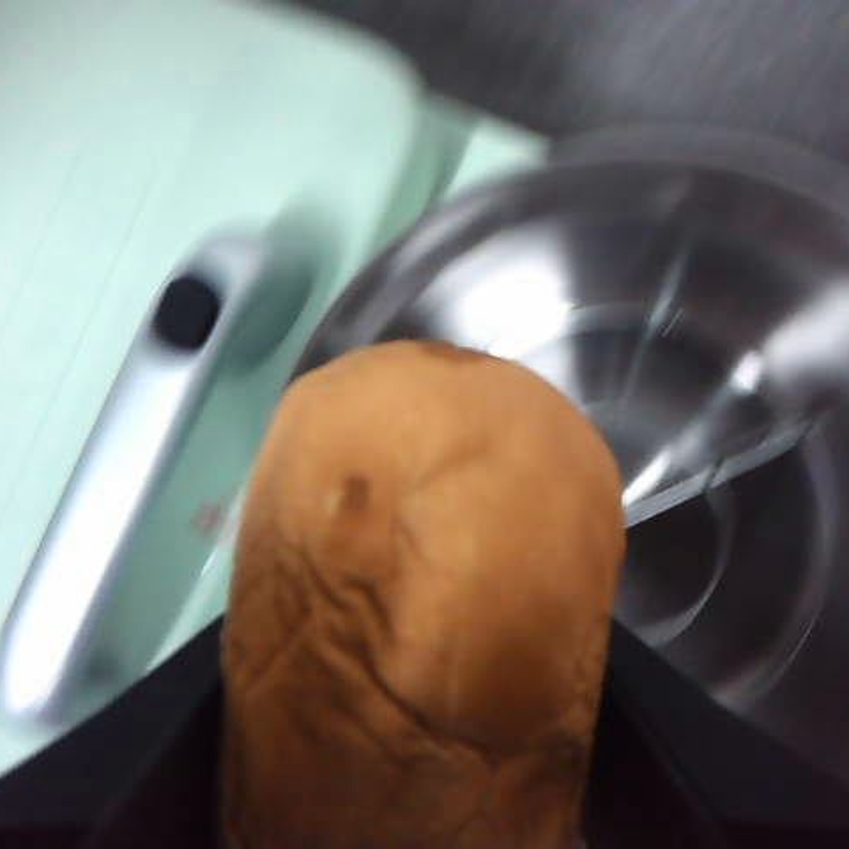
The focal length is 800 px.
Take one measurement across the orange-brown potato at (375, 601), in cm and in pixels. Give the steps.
Physical size ≈ 4.1 cm
Endpoints: (232, 579), (608, 638)
Apparent size = √((608 − 232)² + (638 − 579)²) = 381 px
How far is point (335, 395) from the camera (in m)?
0.087
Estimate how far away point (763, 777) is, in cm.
7.2
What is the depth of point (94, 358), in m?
0.235
